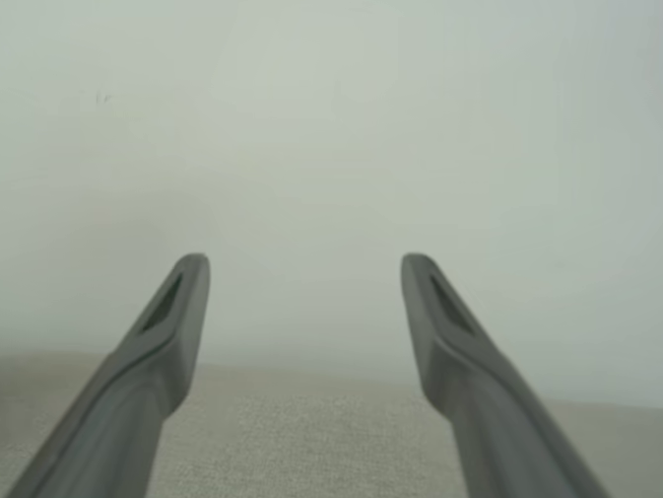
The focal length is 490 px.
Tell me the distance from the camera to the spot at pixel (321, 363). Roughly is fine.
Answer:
Around 63 cm.
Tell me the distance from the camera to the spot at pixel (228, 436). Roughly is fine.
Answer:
Around 36 cm.
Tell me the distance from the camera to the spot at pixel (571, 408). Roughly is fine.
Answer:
Around 42 cm.
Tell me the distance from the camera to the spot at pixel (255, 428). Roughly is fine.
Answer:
Around 37 cm.
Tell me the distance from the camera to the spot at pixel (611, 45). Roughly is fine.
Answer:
Around 49 cm.
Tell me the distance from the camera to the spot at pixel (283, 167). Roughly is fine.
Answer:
Around 57 cm.
